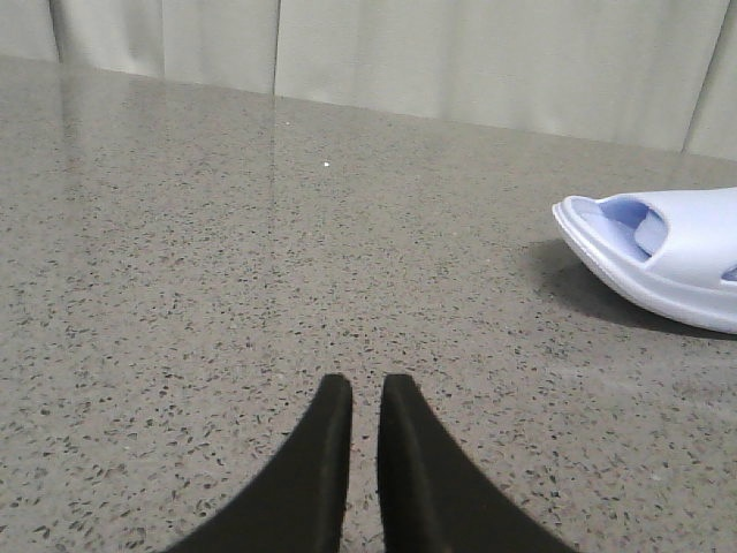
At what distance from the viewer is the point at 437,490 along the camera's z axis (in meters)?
0.07

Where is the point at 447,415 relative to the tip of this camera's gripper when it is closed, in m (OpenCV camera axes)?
(0.030, 0.028, 0.099)

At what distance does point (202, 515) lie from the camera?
0.17 m

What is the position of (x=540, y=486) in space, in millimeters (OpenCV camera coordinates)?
(57, 78, 191)

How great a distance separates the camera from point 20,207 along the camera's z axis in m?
0.32

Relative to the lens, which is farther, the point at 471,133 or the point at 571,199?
the point at 471,133

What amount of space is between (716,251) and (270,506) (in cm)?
26.7

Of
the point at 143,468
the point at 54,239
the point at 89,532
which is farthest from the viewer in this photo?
the point at 54,239

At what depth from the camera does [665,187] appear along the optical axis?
490 mm

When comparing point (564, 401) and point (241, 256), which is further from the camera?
point (241, 256)

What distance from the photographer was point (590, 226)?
273 millimetres

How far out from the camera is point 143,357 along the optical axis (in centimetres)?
22.2

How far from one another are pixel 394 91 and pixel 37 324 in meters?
0.44

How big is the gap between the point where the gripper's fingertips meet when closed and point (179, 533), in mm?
83

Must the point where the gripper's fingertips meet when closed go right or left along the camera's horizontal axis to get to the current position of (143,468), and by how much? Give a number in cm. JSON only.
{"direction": "left", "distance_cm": 7.0}

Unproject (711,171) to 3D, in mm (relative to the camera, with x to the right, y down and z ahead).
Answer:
(328, -79, 550)

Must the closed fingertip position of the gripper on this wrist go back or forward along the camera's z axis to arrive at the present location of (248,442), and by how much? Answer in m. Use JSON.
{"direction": "forward", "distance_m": 0.075}

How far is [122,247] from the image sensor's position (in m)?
0.29

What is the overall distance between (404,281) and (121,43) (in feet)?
1.56

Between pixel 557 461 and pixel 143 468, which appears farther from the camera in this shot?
pixel 557 461

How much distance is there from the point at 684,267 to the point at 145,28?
0.55 metres

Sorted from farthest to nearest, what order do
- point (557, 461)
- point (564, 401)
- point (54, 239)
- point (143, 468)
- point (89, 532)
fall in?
point (54, 239)
point (564, 401)
point (557, 461)
point (143, 468)
point (89, 532)

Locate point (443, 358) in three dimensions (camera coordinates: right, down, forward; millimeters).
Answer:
(32, 45, 245)

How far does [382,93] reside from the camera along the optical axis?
59.7 cm

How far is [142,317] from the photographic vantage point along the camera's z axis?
245 millimetres

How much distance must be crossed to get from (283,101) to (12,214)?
0.33 metres

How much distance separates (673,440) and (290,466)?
19.3 centimetres
